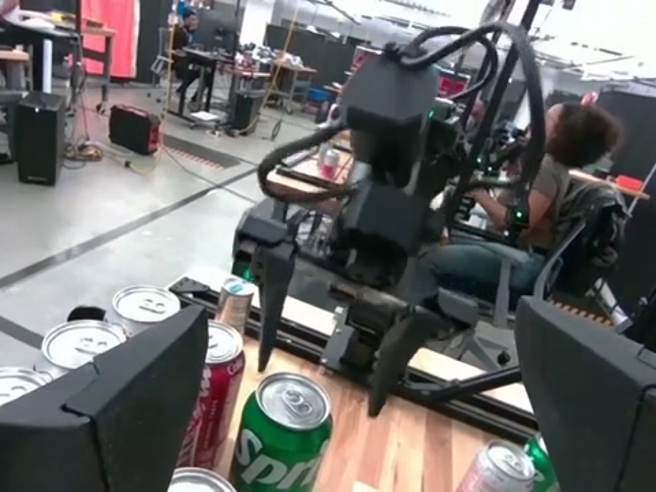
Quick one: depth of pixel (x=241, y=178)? Looks like 446 cm.
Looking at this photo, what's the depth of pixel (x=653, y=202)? About 357 cm from the camera.
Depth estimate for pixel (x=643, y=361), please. Roughly 7 cm.
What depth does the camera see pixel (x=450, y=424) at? Looks like 75 cm.
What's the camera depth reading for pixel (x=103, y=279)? Pixel (x=103, y=279) sits about 231 cm away.
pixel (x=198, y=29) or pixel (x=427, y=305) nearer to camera Pixel (x=427, y=305) is closer.
